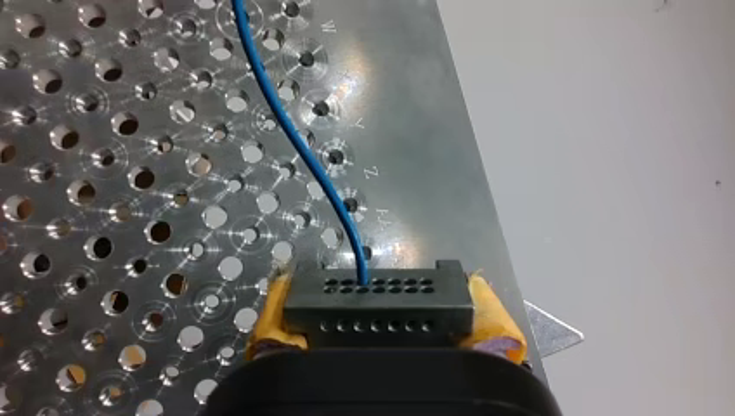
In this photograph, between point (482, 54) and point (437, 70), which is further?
point (482, 54)

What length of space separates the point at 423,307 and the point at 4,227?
0.15 meters

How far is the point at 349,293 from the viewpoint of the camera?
0.11 metres

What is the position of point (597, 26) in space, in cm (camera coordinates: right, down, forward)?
(11.4, -9.8, 26.2)

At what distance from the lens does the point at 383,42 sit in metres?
0.21

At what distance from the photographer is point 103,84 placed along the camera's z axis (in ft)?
0.61

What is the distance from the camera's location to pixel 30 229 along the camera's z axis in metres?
0.18

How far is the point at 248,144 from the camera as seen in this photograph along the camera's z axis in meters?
0.20

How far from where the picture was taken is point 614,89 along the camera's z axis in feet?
0.87

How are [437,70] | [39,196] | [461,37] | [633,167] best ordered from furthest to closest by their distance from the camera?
[633,167], [461,37], [437,70], [39,196]

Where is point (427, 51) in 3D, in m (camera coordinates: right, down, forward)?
(0.024, -0.072, 0.219)

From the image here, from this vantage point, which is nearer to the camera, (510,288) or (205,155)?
(205,155)

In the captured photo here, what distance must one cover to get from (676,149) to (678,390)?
12.5 centimetres

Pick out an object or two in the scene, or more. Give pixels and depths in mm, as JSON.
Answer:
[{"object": "connector", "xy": [377, 300], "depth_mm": 109}]

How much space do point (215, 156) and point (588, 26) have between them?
193 mm

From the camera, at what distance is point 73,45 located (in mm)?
184

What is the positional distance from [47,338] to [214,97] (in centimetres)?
10.1

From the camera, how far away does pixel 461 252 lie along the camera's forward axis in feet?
0.71
